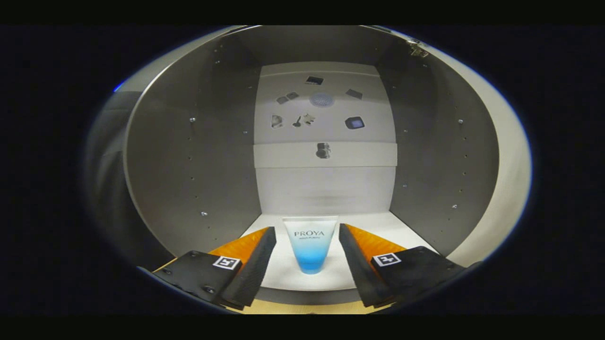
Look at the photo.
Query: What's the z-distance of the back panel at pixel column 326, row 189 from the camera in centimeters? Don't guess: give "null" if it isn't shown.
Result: 41.3
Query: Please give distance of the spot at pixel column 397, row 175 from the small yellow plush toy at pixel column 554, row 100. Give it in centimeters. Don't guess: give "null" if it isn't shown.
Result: null
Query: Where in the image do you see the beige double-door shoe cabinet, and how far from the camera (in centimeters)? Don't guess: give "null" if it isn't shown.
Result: null
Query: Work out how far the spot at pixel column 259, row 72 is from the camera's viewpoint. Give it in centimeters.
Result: 37.5
